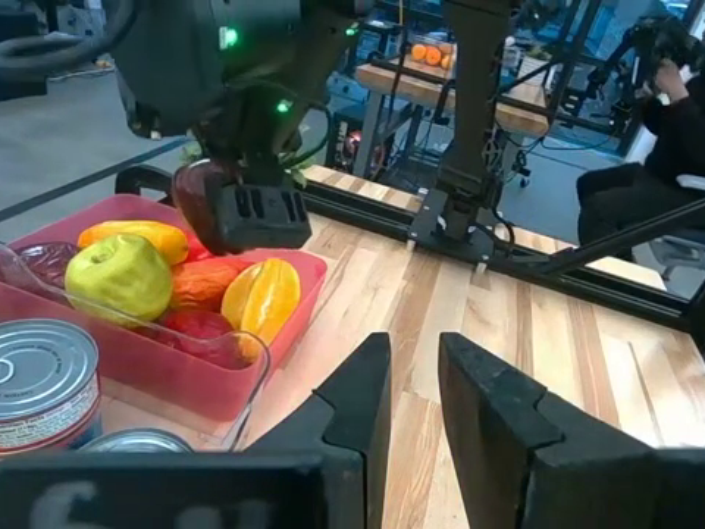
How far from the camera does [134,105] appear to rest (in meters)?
0.253

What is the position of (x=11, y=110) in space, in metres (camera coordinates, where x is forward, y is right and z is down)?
(2.967, -2.061, -0.928)

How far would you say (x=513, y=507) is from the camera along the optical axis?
0.210ft

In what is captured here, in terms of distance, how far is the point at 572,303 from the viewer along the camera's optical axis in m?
0.655

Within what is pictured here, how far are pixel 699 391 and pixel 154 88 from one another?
0.633 metres

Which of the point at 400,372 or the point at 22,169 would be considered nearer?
the point at 400,372

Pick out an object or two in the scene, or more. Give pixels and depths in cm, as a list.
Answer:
- fruit (201, 203): 31.4 cm

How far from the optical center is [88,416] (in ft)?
1.049

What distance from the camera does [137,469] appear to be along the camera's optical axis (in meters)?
0.036

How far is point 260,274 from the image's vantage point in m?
0.446

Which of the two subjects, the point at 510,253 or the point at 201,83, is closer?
the point at 201,83

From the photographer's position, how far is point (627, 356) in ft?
1.866

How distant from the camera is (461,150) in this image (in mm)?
595

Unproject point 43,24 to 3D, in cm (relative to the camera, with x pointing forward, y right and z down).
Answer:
(371.2, -233.8, -182.1)

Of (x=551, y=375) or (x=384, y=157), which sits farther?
(x=384, y=157)

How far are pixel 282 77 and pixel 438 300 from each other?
0.392 meters

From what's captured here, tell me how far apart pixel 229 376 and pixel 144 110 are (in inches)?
7.58

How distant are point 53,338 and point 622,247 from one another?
25.09 inches
